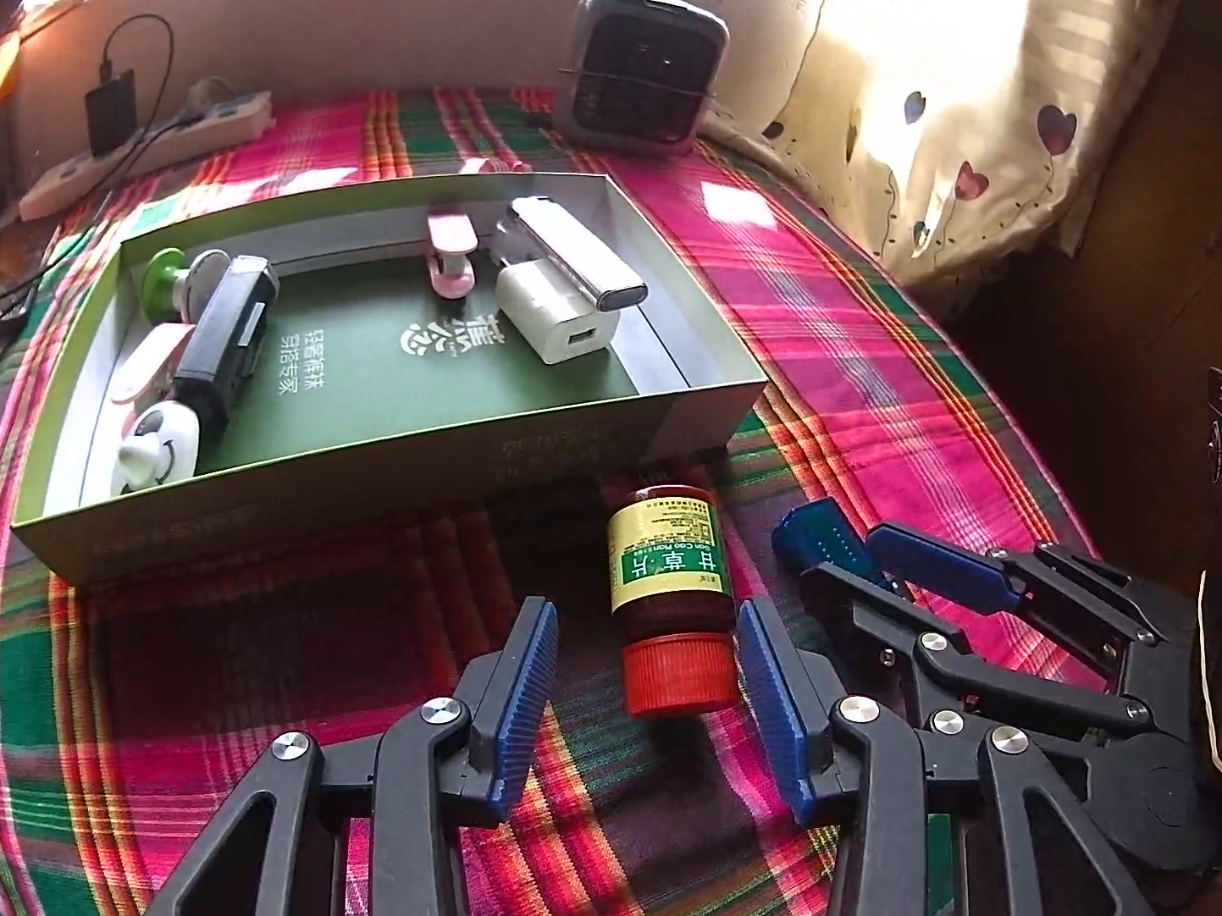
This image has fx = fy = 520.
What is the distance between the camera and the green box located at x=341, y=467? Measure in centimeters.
11.1
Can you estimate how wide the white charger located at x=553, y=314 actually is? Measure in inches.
1.1
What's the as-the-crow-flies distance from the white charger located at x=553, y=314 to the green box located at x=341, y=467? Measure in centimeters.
9.5
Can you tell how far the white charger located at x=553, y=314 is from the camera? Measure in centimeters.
17.6
